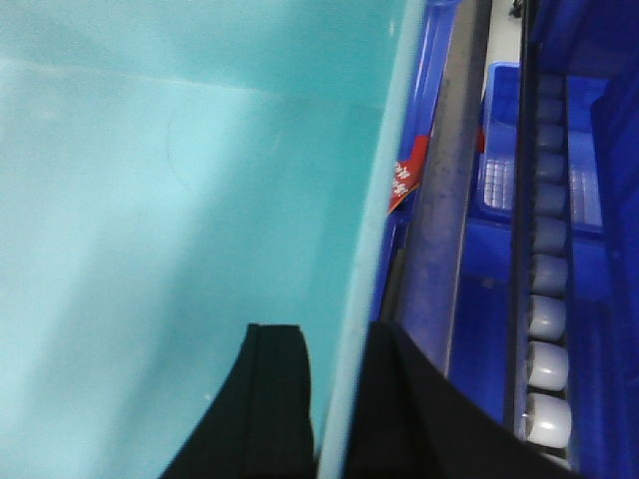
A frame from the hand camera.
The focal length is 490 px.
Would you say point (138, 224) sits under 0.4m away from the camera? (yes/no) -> Yes
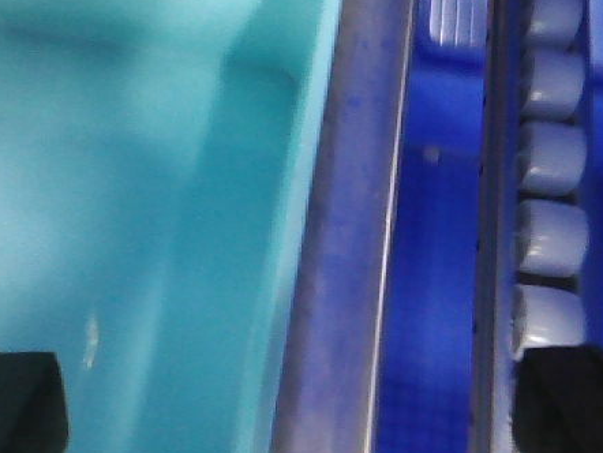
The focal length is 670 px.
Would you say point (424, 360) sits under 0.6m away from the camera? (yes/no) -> No
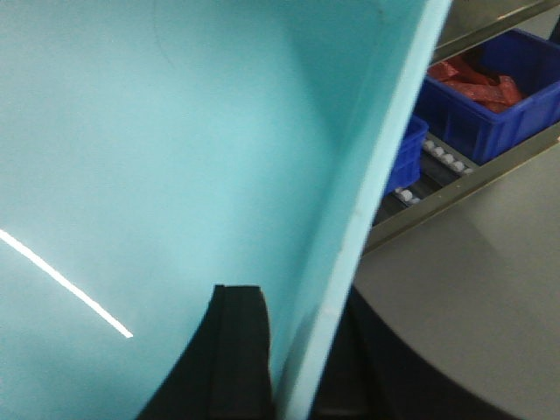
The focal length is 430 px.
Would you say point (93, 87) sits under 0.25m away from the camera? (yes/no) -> Yes
